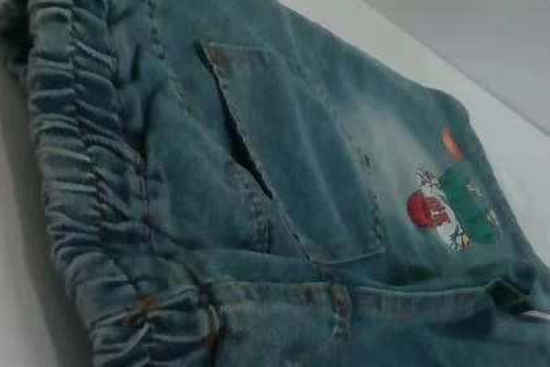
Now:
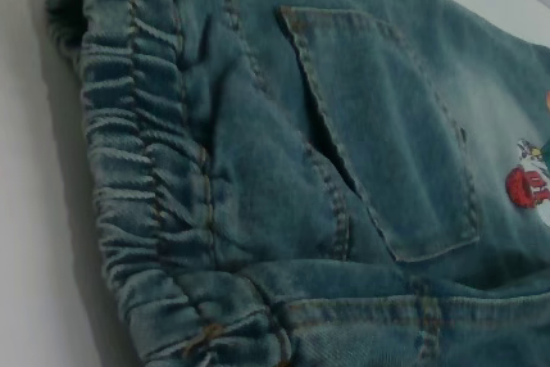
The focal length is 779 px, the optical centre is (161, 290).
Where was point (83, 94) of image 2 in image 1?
[31, 101]
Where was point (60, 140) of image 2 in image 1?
[9, 143]
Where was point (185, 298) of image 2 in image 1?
[124, 277]
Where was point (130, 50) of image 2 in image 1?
[71, 66]
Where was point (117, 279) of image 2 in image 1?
[64, 258]
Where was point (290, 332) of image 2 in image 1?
[217, 308]
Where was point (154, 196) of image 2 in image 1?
[95, 191]
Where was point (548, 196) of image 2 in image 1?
[446, 219]
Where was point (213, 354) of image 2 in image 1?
[150, 324]
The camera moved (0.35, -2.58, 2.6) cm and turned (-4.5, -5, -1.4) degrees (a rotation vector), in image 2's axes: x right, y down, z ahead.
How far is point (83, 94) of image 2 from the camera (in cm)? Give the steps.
In image 1: (31, 101)
Lens distortion: small
With the camera's turn undone = (31, 101) rotated by (4.5, 5, 1.4) degrees = (103, 35)
Shift in y = 35 - 94 = -59 px
Pixels from centre = 35 - 290 = -255 px
Depth = (focal length * move down - pixels from centre * move ahead) / shift = (779 * (-2.58) - (-255) * 2.6) / (-59) = (-2009.82 - (-663)) / (-59) = -1346.82 / (-59) = 22.8 cm
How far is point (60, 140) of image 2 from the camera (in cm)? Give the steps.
In image 1: (9, 143)
Lens distortion: small
With the camera's turn undone = (9, 143) rotated by (4.5, 5, 1.4) degrees = (81, 78)
Shift in y = 78 - 140 = -62 px
Pixels from centre = 78 - 290 = -212 px
Depth = (focal length * move down - pixels from centre * move ahead) / shift = (779 * (-2.58) - (-212) * 2.6) / (-62) = (-2009.82 - (-551.2)) / (-62) = -1458.62 / (-62) = 23.5 cm
